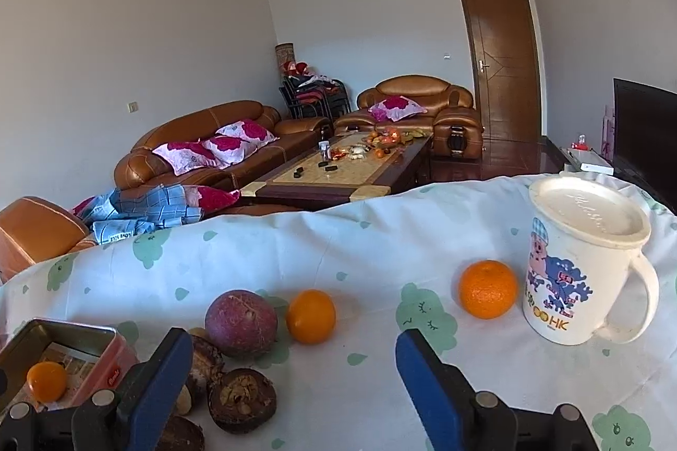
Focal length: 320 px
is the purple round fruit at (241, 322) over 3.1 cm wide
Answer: yes
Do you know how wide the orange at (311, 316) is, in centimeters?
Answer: 4 cm
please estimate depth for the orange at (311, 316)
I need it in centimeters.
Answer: 22 cm
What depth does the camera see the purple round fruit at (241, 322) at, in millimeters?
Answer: 207 mm
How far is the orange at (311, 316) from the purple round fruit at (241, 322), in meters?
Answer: 0.05 m
